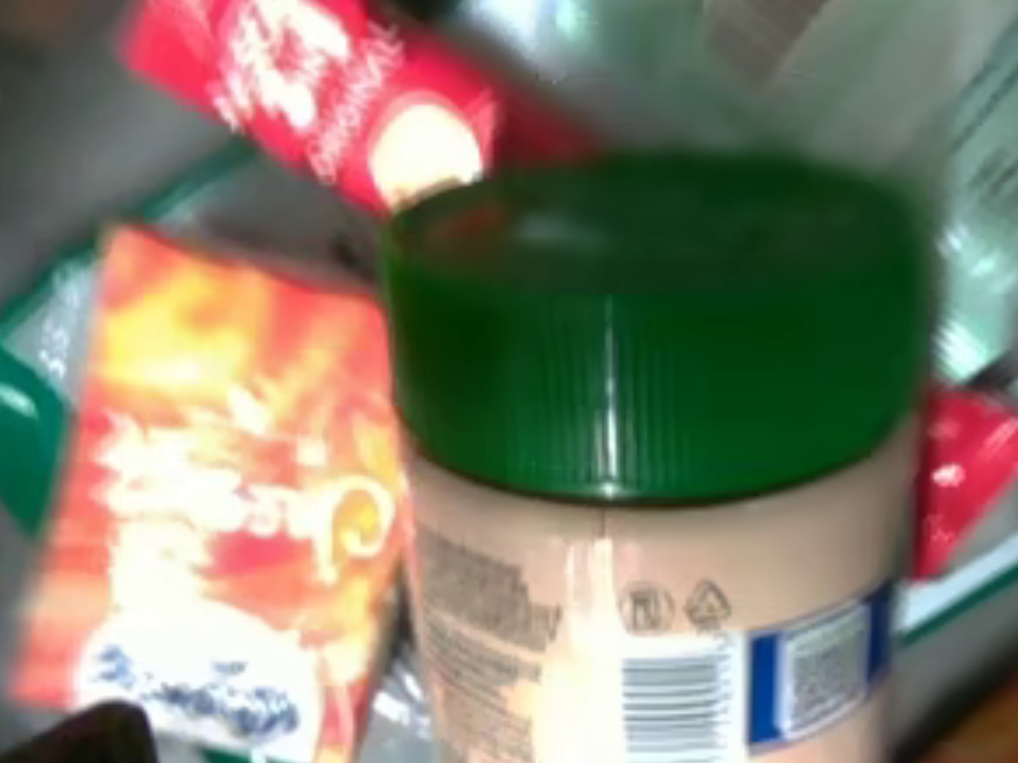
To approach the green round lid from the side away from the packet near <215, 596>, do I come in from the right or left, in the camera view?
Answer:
right
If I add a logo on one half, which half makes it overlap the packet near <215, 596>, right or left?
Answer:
left
